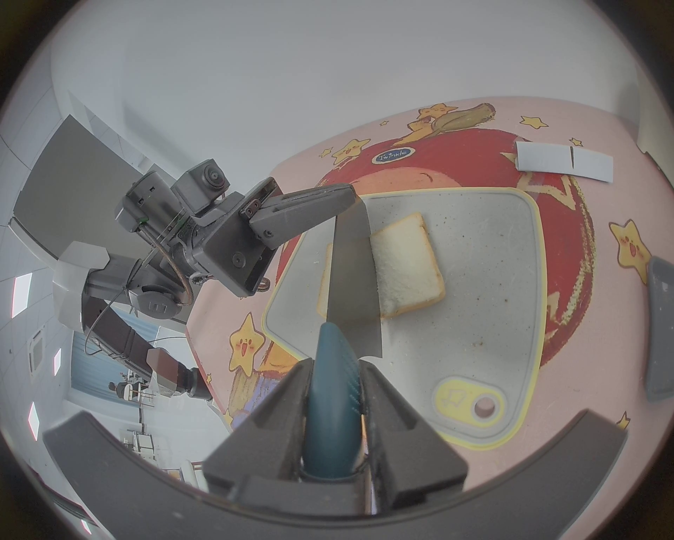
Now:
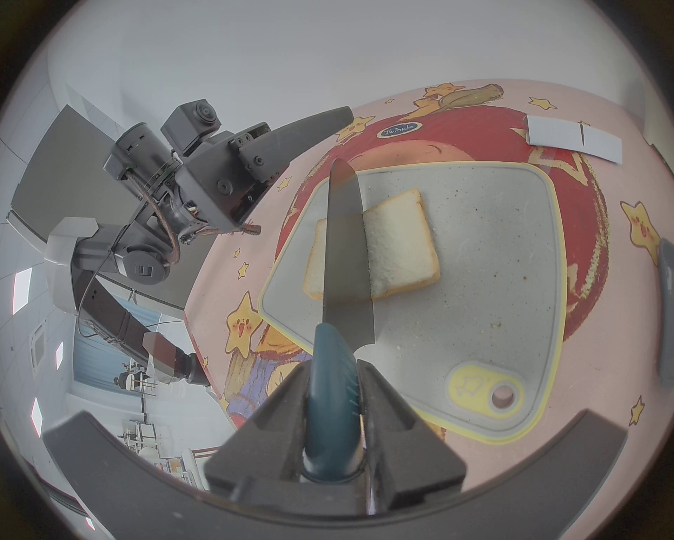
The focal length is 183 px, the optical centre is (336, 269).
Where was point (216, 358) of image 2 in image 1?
[219, 375]
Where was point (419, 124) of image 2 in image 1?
[412, 150]
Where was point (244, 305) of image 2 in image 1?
[247, 326]
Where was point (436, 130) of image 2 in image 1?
[428, 156]
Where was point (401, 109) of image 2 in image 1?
[395, 132]
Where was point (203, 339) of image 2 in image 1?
[206, 355]
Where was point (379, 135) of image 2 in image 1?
[374, 161]
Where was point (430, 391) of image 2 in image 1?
[419, 403]
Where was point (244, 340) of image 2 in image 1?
[247, 360]
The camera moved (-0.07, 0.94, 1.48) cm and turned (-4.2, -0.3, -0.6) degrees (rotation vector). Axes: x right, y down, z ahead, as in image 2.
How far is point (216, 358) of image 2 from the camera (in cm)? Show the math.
Match in image 1: (219, 375)
Lens distortion: too large to triangulate
Depth ≈ 21.9 cm
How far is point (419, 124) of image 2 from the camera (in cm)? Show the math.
Match in image 1: (412, 150)
Lens distortion: too large to triangulate
Depth ≈ 18.9 cm
